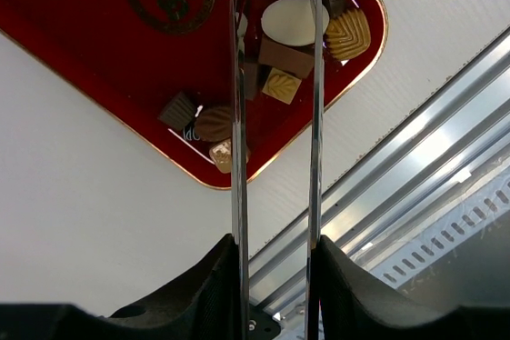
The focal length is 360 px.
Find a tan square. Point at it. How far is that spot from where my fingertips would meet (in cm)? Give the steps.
Where the fingertips would meet: at (275, 243), depth ≈ 14.9 cm
Tan square: at (281, 85), depth ≈ 22.9 cm
Ahead = object depth - fingertip depth = 22.9 - 14.9 = 8.0 cm
Right of the fingertips ≈ 0.2 cm
Down from the fingertips ≈ -9.1 cm
Straight-line distance = √(ahead² + right² + down²) = √(8.0² + 0.2² + (-9.1)²) = 12.1 cm
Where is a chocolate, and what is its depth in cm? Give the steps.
Position in the image: (289, 60)
Edge pixels: (281, 70), (289, 47)
Size in pixels = √((289 - 281)² + (70 - 47)²) = 24 px
Real size ≈ 1.4 cm
Distance from the camera = focal length × real size / size in pixels = 360 × 1.4 / 24 = 21.0 cm
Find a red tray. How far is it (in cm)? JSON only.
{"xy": [84, 28], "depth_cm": 22.3}
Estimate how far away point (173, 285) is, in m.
0.09
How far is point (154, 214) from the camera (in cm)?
30.2
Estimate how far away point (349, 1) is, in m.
0.21
